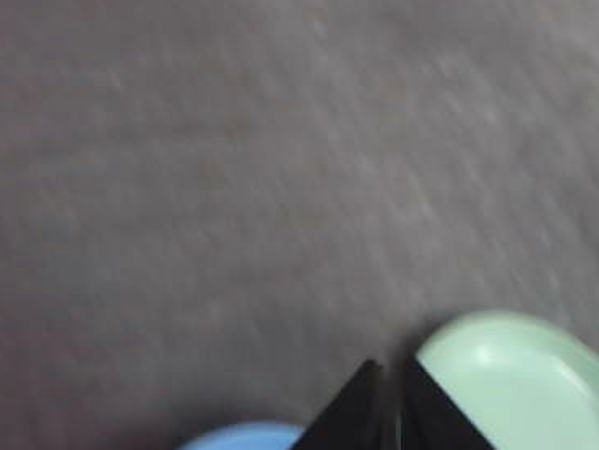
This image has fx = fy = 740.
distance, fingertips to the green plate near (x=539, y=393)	0.399 m
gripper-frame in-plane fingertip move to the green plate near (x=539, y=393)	right 0.098 m, down 0.223 m
